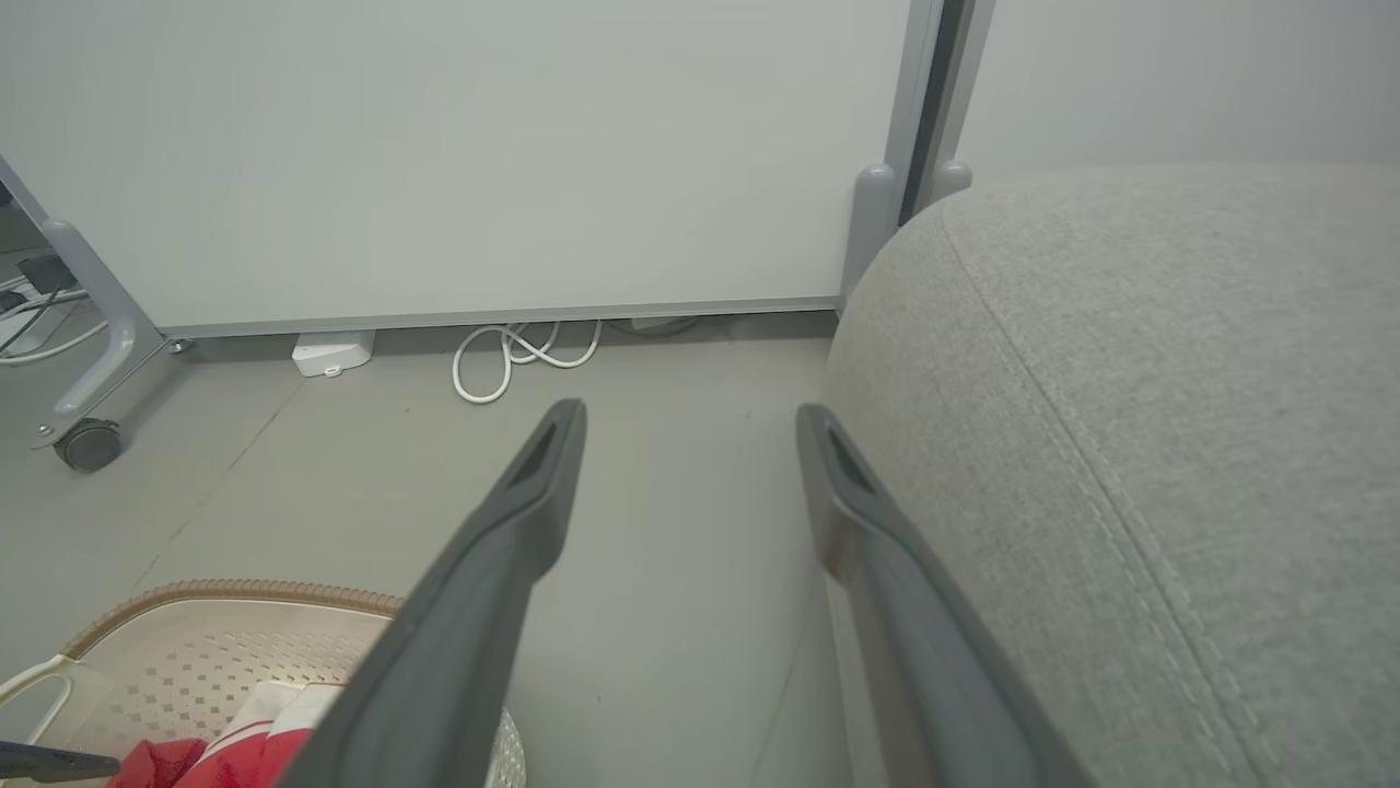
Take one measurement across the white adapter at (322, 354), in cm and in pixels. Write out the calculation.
Actual span ≈ 10.3 cm
Edge pixels: (291, 356), (371, 352)
Apparent span = sqrt((371 - 291)^2 + (356 - 352)^2) = 80 px
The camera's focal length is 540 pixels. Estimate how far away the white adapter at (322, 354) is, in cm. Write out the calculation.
Distance from the camera = focal length * actual span / apparent span = 540 * 10.3 / 80 = 69.5 cm
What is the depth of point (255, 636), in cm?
36.1
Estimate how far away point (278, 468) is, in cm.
61.5
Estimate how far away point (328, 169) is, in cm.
56.1
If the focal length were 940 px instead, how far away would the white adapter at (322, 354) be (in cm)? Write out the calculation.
Distance from the camera = focal length * actual span / apparent span = 940 * 10.3 / 80 = 121.0 cm
